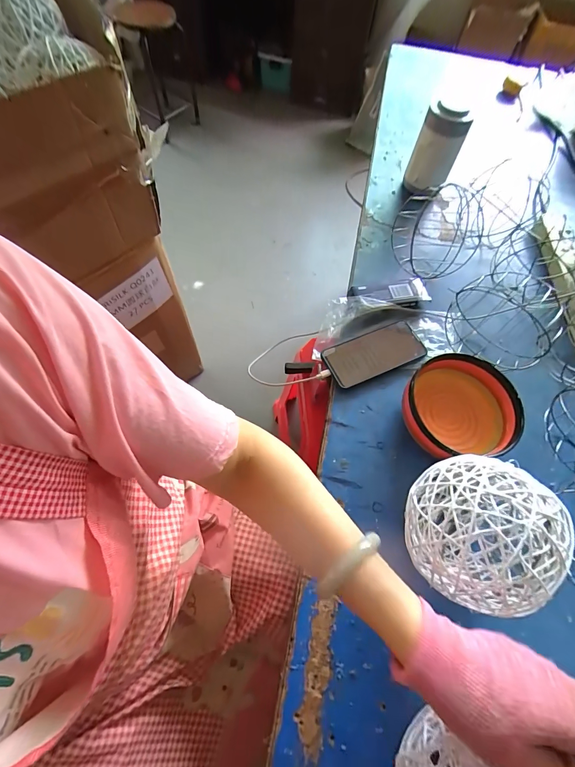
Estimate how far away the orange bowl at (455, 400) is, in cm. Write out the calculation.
Opposite edges: (401, 407), (523, 407)
True size parallel to the image plane ≈ 17.2 cm
Size in pixels = 523 − 401 = 122 px
Focal length ≈ 340 px
Depth = focal length × true size / size in pixels = 340 × 17.2 / 122 = 47.9 cm
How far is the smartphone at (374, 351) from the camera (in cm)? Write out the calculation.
Opposite edges: (330, 371), (417, 337)
True size parallel to the image plane ≈ 15.3 cm
Size in pixels = √((417 − 330)² + (371 − 337)²) = 93 px
Depth = focal length × true size / size in pixels = 340 × 15.3 / 93 = 55.9 cm
